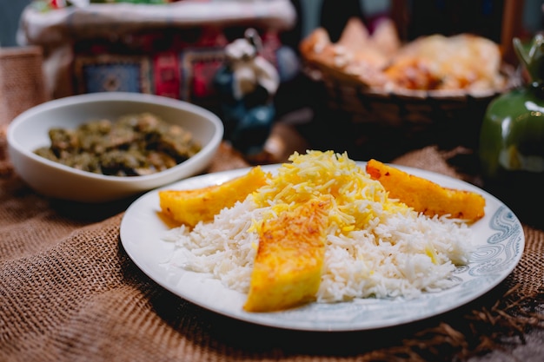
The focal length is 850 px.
1. Which thing is bigger actually, the white plate or the fried potato slice at (427, 194)?
the white plate
2. How much length does the white rice have (inches)?
roughly 7.8 inches
3. Depth comparison between the white plate and the fried potato slice at (427, 194): which is farther?
the fried potato slice
